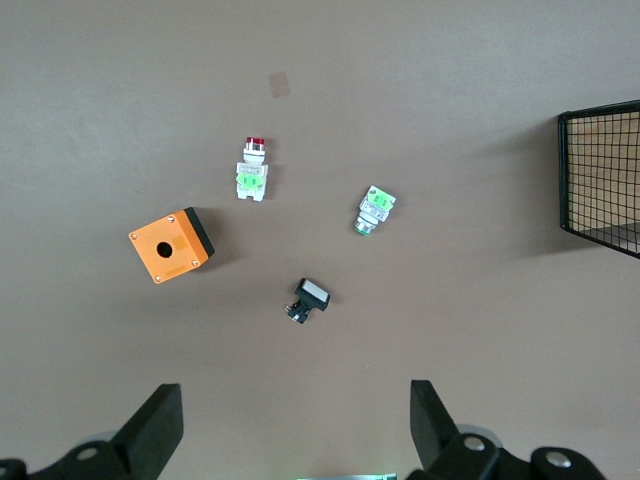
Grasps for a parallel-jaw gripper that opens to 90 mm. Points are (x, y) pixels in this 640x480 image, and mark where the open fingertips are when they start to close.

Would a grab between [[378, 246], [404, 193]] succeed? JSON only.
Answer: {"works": false, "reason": "slips"}

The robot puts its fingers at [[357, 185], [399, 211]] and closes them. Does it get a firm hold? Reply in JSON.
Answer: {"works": true}

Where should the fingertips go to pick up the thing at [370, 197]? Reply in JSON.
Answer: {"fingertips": [[352, 201], [390, 221]]}

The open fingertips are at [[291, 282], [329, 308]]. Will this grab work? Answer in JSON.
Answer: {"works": true}

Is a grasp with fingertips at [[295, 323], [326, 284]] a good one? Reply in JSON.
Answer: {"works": true}

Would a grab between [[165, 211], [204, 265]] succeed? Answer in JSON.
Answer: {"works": true}

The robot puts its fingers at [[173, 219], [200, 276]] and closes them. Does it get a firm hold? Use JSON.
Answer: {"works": false, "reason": "finger_hits_object"}

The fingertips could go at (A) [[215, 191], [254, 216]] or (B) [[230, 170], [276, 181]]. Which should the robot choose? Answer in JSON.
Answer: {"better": "B", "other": "misses"}

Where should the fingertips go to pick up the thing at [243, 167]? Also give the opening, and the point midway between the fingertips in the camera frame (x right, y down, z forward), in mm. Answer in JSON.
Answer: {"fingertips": [[232, 168], [275, 170]], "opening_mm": 59, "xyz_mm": [-95, -103, 532]}

